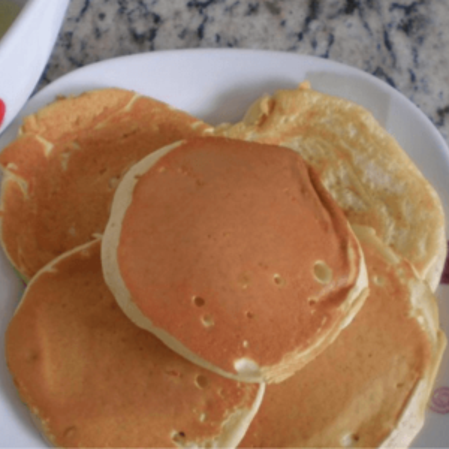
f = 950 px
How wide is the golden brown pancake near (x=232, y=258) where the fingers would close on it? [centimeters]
Best guess: 10.0 cm.
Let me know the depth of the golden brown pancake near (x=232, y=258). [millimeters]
Maybe 358 mm.
